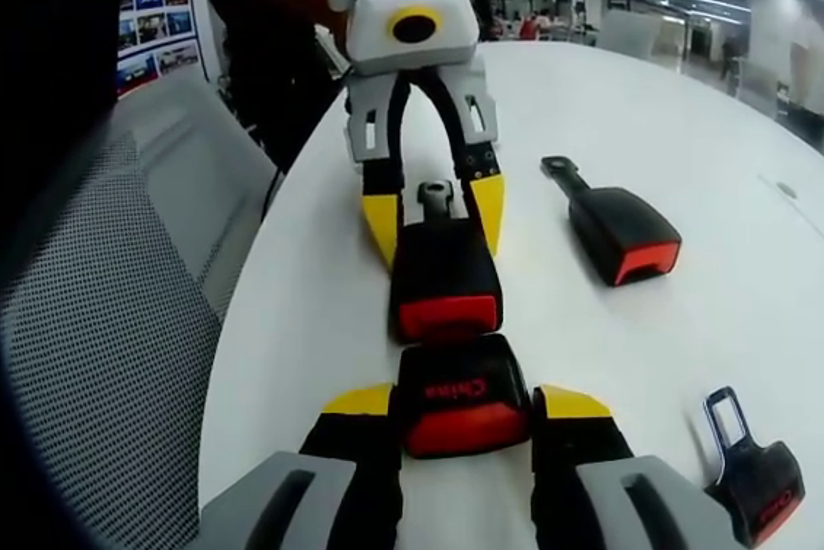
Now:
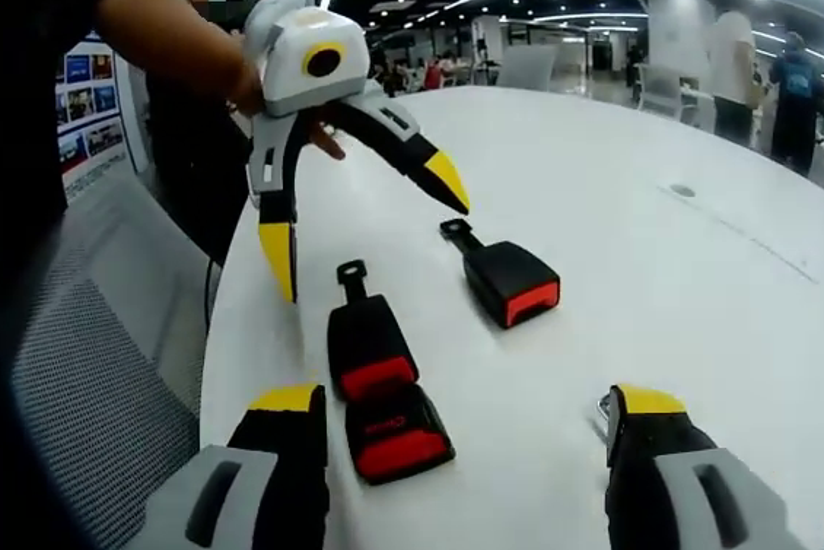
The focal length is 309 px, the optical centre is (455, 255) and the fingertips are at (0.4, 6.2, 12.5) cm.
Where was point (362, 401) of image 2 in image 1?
[425, 343]
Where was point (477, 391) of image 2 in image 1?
[571, 356]
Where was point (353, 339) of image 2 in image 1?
[427, 266]
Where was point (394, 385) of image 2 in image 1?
[471, 330]
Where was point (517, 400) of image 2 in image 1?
[615, 375]
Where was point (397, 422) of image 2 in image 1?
[473, 388]
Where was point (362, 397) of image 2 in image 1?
[426, 337]
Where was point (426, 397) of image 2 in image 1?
[513, 356]
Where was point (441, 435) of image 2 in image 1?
[526, 412]
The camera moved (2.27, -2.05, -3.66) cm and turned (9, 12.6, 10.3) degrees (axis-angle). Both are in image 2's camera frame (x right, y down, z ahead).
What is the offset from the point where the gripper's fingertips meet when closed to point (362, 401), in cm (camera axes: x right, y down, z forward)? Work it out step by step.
Match in image 1: (425, 343)
Lens distortion: too large to triangulate
Estimated depth ≈ 14.9 cm
Right of the camera ≈ -5.1 cm
Down from the camera ≈ 8.0 cm
From the fingertips = (right, down, depth) - fingertips = (-5.1, 8.0, 14.9) - (0.4, 6.2, 12.5) = (-5.5, 1.8, 2.4) cm
Between the fingers? no
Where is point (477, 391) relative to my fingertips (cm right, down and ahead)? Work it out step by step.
Match in image 1: (571, 356)
Lens distortion: too large to triangulate
Estimated depth ≈ 17.5 cm
Right of the camera ≈ 1.3 cm
Down from the camera ≈ 8.3 cm
From the fingertips = (right, down, depth) - fingertips = (1.3, 8.3, 17.5) - (0.4, 6.2, 12.5) = (0.9, 2.1, 5.0) cm
Between the fingers? no
